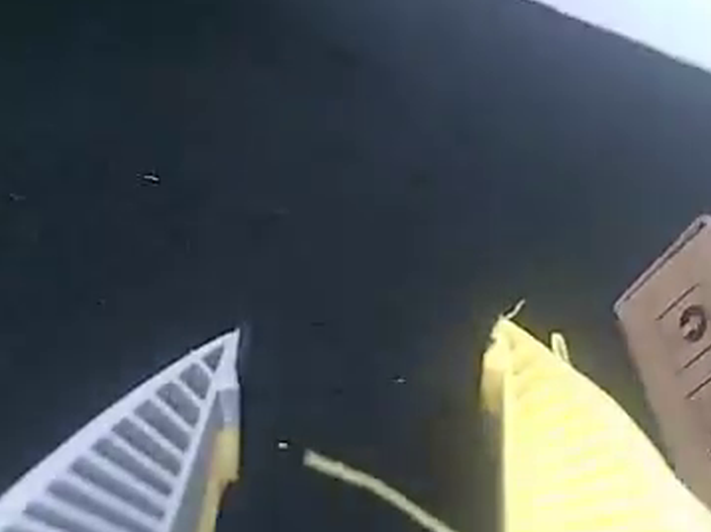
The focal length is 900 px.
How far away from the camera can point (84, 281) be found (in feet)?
0.775

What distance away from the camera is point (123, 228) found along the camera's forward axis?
0.831 ft

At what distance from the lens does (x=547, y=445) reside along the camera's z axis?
10.8 centimetres

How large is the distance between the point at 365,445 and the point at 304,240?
0.234 feet

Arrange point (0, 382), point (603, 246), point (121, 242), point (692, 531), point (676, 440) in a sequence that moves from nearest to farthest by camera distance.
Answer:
point (692, 531)
point (0, 382)
point (121, 242)
point (676, 440)
point (603, 246)

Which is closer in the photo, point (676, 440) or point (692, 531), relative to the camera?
point (692, 531)

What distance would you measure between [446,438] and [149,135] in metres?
0.130

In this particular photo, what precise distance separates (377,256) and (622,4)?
93.4cm

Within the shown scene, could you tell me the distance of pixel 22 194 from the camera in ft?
0.799

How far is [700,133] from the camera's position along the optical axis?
47.6 cm

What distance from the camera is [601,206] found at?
0.383m

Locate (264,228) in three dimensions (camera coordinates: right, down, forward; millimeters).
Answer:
(-29, -12, 280)

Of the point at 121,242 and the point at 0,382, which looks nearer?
the point at 0,382

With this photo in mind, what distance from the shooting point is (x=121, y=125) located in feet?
0.911

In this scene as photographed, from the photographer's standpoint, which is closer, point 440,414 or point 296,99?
point 440,414

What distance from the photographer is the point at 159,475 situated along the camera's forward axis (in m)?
0.100

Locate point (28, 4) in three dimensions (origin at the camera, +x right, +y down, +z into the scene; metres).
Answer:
(-0.108, -0.086, 0.292)

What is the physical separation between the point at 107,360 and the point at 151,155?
0.077 meters

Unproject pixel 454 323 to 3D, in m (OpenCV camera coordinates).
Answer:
(0.032, 0.019, 0.294)

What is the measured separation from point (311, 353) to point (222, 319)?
1.09 inches

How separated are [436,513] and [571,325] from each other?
10.5cm

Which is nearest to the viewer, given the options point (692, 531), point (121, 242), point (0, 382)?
point (692, 531)

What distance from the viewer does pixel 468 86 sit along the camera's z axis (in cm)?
39.5
